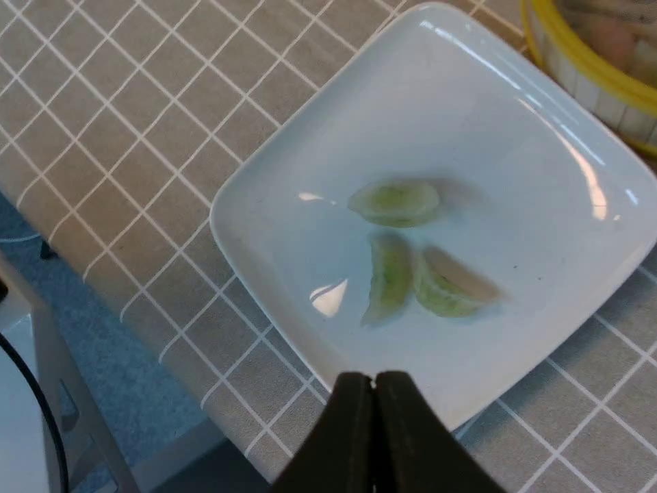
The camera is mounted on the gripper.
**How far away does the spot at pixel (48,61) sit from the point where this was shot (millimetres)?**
~559 millimetres

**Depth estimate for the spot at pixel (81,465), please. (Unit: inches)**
~22.6 inches

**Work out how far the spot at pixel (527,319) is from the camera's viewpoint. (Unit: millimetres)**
~387 millimetres

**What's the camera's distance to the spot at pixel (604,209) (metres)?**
~0.384 metres

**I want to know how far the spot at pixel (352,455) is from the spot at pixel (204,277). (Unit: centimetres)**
~39.4 centimetres

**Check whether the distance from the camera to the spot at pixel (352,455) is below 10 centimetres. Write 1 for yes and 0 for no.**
1

